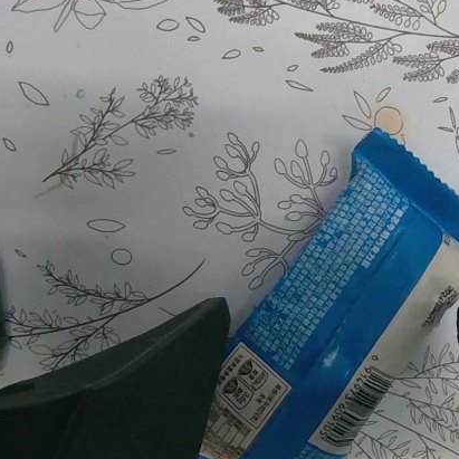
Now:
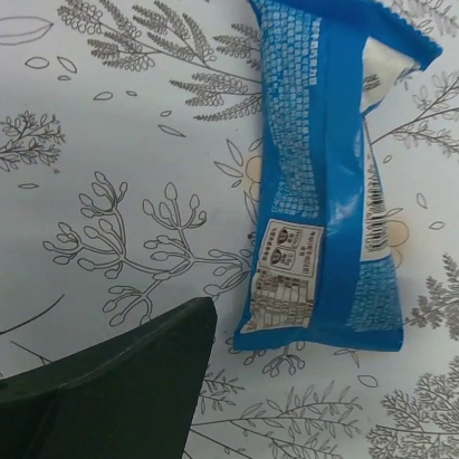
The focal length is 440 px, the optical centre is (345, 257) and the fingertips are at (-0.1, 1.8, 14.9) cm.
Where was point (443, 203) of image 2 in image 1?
out of view
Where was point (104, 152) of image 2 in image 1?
[235, 112]
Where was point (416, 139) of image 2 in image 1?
out of view
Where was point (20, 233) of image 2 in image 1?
[162, 200]
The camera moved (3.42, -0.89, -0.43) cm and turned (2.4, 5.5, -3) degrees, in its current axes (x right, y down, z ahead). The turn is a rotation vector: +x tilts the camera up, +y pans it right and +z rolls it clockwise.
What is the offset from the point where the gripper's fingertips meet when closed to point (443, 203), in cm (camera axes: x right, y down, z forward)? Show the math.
Same point in image 1: out of view, so can't triangulate
Depth ≈ 18.2 cm
Right of the camera = (x - centre x) × depth / focal length = (443 - 345) × 18.2 / 440 = 4.1 cm
Down from the camera = (y - centre y) × depth / focal length = (203 - 257) × 18.2 / 440 = -2.2 cm
Offset = (right, down, depth) - fingertips = (4.1, -2.2, 18.2) - (-0.1, 1.8, 14.9) = (4.2, -4.0, 3.3) cm
Would the fingertips close on that exact spot? no
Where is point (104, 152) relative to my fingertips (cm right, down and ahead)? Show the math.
Same point in image 1: (235, 112)
Lens distortion: small
Without the rotation = (235, 112) rotated by (-2.4, -5.5, 3) degrees = (198, 122)
Shift in x = 198 - 104 = 94 px
Pixels from centre = 198 - 345 = -147 px
Depth = (focal length × move right - pixels from centre × move ahead) / shift = (440 × 3.42 - (-147) × (-0.43)) / 94 = (1504.8 - 63.21) / 94 = 1441.59 / 94 = 15.3 cm
Right of the camera = (x - centre x) × depth / focal length = (104 - 345) × 15.3 / 440 = -8.4 cm
Down from the camera = (y - centre y) × depth / focal length = (152 - 257) × 15.3 / 440 = -3.7 cm
Offset = (right, down, depth) - fingertips = (-8.4, -3.7, 15.3) - (-0.1, 1.8, 14.9) = (-8.3, -5.5, 0.4) cm
Would the fingertips close on that exact spot? no
